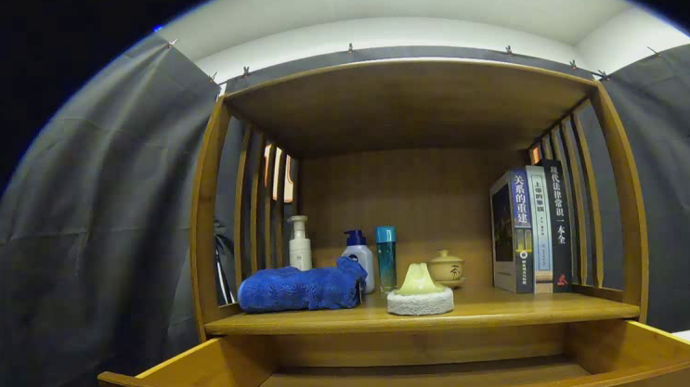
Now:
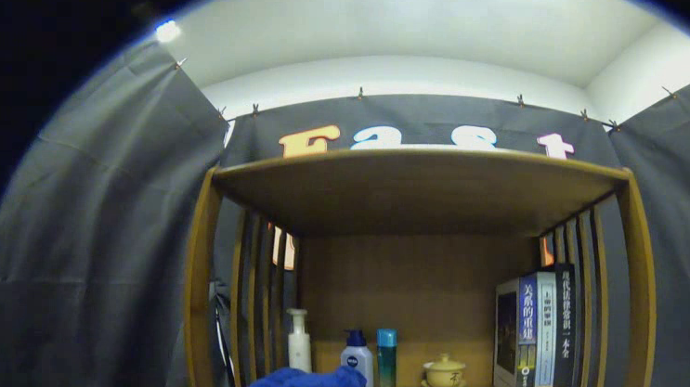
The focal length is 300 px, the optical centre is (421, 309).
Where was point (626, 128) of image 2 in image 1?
[615, 78]
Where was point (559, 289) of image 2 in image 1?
[549, 180]
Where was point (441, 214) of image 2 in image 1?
[433, 124]
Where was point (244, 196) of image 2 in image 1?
[249, 113]
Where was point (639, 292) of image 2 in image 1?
[620, 171]
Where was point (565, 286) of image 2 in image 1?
[554, 178]
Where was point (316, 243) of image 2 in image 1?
[314, 164]
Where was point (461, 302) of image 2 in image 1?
[456, 207]
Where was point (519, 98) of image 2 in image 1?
[508, 49]
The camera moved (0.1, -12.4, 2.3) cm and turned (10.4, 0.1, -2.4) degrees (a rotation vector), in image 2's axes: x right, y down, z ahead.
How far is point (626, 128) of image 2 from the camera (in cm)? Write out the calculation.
Same point in image 1: (615, 78)
Lens distortion: too large to triangulate
Depth ≈ 105.6 cm
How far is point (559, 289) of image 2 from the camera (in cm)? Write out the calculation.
Same point in image 1: (549, 180)
Lens distortion: too large to triangulate
Depth ≈ 45.4 cm
